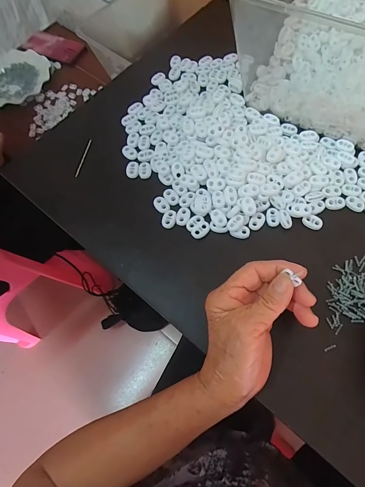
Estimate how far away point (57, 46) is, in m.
0.756
